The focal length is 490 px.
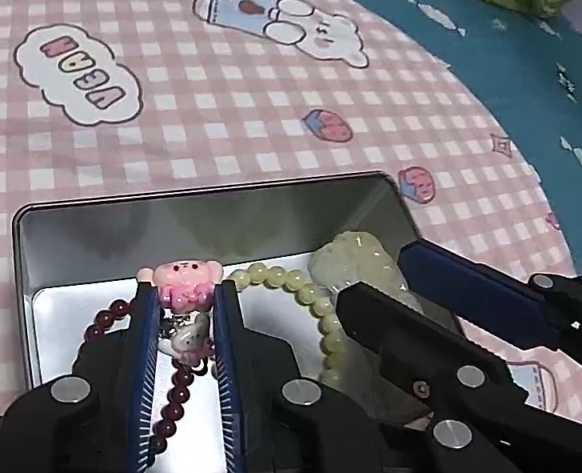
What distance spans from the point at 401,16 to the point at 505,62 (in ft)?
0.98

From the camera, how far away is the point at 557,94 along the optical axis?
1118 millimetres

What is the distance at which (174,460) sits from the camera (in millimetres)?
180

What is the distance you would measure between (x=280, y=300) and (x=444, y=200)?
142 mm

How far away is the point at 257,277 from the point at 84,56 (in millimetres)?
175

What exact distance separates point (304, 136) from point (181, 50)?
0.325 feet

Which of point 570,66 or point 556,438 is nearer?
point 556,438

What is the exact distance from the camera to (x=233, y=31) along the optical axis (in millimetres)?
329

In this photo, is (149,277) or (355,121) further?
(355,121)

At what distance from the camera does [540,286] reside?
5.48 inches

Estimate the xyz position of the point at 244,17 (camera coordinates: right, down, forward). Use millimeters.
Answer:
(-31, -162, 341)

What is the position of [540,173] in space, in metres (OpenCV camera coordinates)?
(0.500, -0.107, 0.889)

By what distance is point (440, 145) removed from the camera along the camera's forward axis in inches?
13.32

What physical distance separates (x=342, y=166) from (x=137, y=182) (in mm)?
122

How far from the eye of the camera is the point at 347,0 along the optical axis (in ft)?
1.33

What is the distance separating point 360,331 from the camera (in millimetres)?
141

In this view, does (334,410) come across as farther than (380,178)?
No

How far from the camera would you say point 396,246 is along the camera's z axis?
0.666ft

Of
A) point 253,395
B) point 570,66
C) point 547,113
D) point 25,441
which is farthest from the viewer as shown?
point 570,66

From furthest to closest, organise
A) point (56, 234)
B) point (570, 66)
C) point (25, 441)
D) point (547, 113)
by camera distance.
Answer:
1. point (570, 66)
2. point (547, 113)
3. point (56, 234)
4. point (25, 441)

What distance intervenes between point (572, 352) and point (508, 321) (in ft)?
0.08

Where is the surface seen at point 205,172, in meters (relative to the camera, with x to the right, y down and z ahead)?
(-0.045, -0.034, 0.257)

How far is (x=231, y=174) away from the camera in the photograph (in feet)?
0.86
